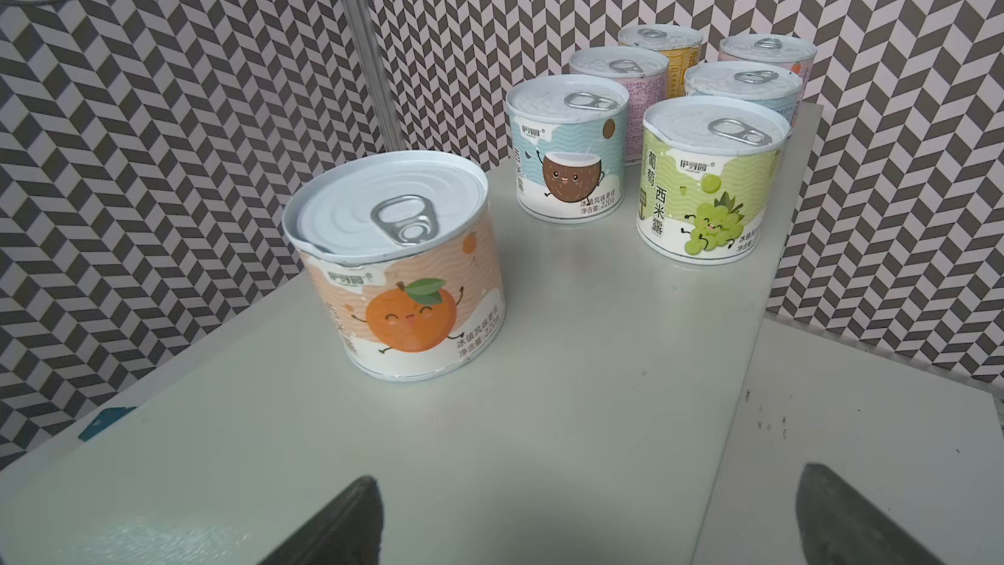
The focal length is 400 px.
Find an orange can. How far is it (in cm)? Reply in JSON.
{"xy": [396, 262], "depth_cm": 13.7}
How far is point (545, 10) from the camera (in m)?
0.59
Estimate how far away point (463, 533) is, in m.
0.13
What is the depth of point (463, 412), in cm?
15.8
